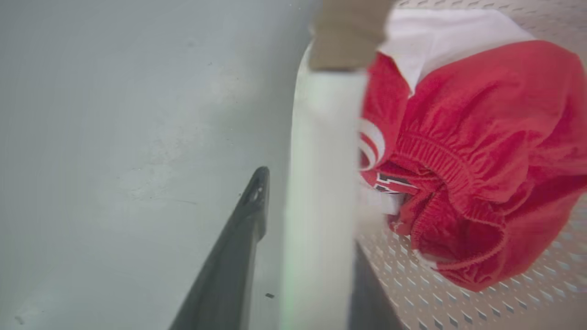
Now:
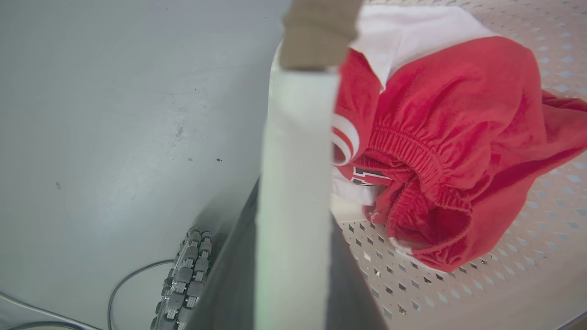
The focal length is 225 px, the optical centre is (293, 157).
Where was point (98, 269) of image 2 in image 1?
out of view
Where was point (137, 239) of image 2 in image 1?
out of view
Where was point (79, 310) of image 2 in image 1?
out of view
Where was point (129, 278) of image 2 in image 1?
out of view
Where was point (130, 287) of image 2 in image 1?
out of view
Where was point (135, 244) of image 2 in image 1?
out of view
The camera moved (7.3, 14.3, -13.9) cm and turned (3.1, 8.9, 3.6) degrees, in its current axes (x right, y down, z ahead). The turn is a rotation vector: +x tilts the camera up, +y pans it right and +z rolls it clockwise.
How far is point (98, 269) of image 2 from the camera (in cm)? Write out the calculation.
In image 1: out of view, so can't triangulate
Depth: about 41.0 cm
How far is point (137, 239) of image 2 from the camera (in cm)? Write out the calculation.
In image 1: out of view, so can't triangulate
Depth: about 40.6 cm
